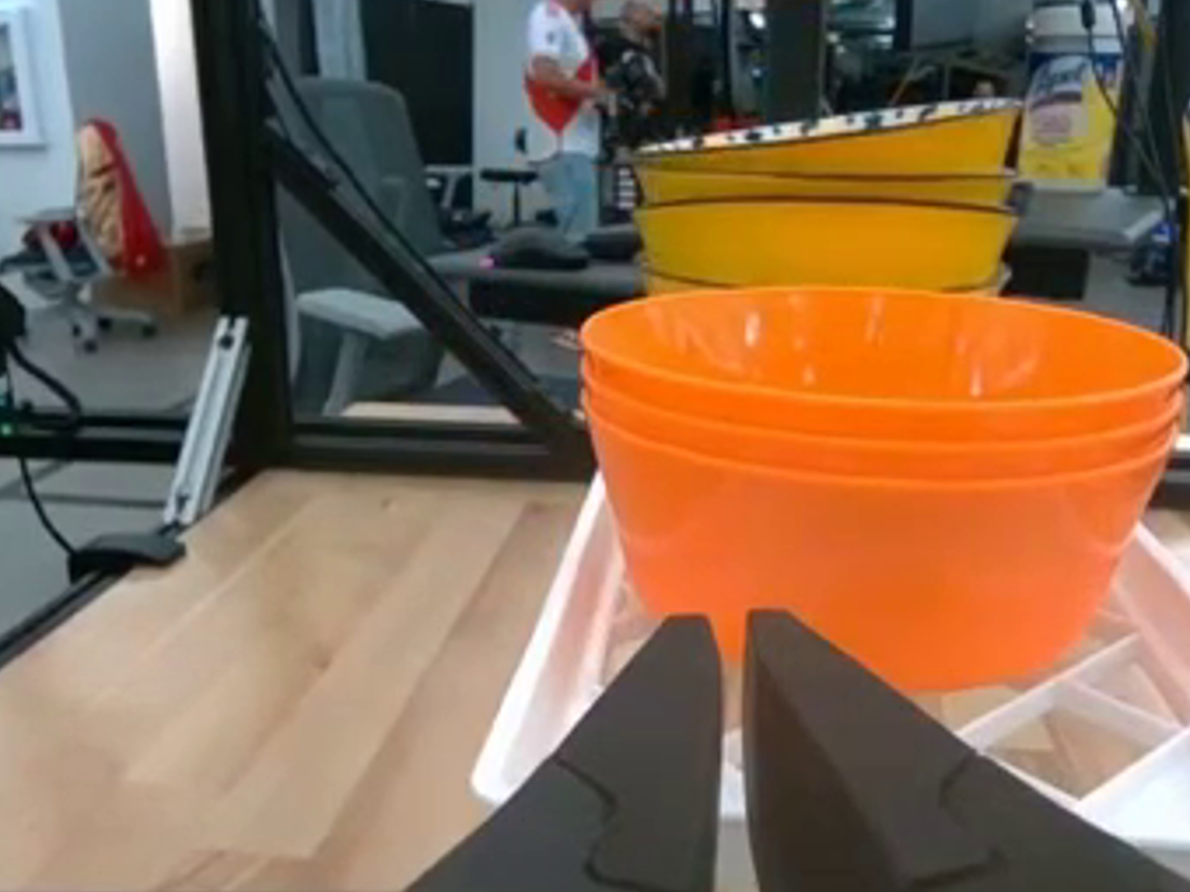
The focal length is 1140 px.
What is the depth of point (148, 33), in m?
5.28
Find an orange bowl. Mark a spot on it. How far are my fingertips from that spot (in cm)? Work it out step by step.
Where the fingertips would meet: pixel (734, 659), depth ≈ 10.9 cm
Orange bowl: pixel (869, 365), depth ≈ 27.5 cm
Forward = object depth − fingertip depth = 27.5 − 10.9 = 16.6 cm
Right of the fingertips ≈ 4.9 cm
Down from the fingertips ≈ -4.3 cm
Distance = √(forward² + right² + down²) = √(16.6² + 4.9² + (-4.3)²) = 17.8 cm
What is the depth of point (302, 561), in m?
0.64
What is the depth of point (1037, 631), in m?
0.19
